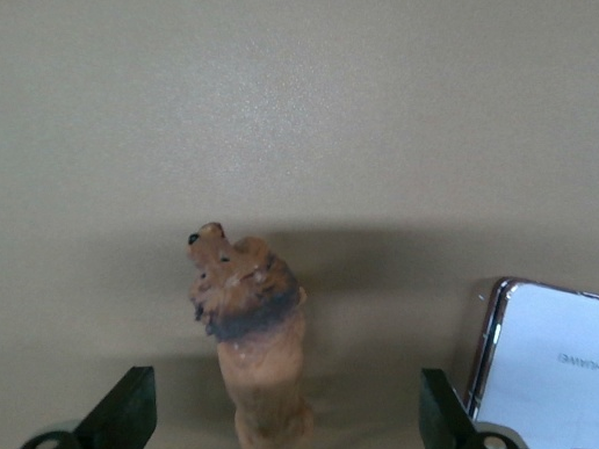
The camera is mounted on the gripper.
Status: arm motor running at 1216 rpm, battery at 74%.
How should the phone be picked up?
Hold it gently by its edges so the glossy surface doesn't get scratched or slip.
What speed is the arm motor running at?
1216 rpm
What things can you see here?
There is a brown animal figurine, part of a phone, and two dark gripper fingers on a plain beige surface.
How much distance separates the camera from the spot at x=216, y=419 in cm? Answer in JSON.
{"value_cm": 21}
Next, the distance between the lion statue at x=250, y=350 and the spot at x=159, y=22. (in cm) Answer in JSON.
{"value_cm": 14}
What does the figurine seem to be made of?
It looks like painted resin or a similar hard molded material.
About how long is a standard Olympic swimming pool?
50 metres
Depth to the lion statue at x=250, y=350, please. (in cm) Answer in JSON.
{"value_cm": 15}
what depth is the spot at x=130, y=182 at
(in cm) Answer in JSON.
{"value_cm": 20}
